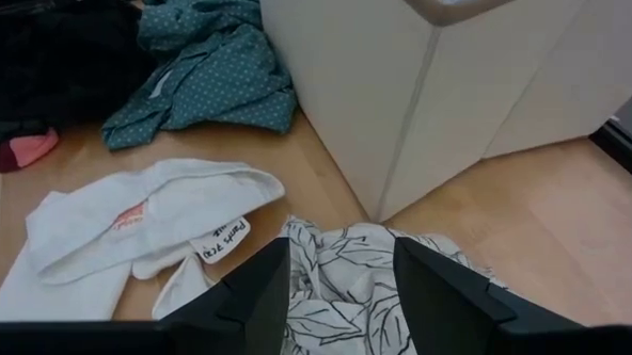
Would rotating the camera to the right push the white cloth near (127, 219) further from the centre of view?

yes

To slide the white cloth near (127, 219) to the horizontal centre of the photo, which way should it move, left or right?

right

